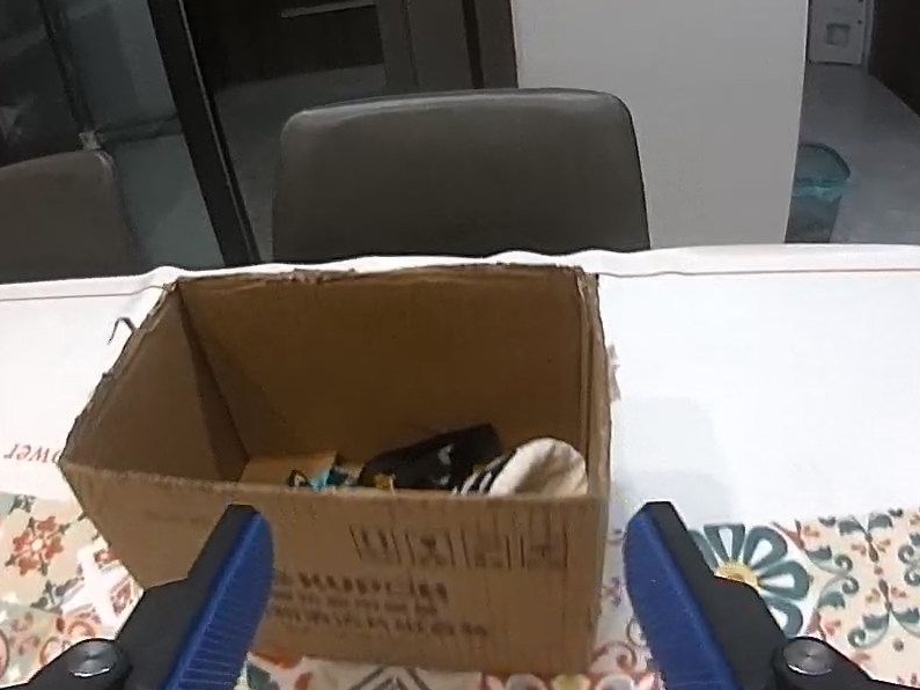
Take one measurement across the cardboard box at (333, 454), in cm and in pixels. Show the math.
True size ≈ 19.7 cm
Opposite edges: (333, 273), (333, 657)
Apparent size = 657 - 273 = 384 px
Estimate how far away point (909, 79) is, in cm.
254.8
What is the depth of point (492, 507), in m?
0.236
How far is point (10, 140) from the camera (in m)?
1.674
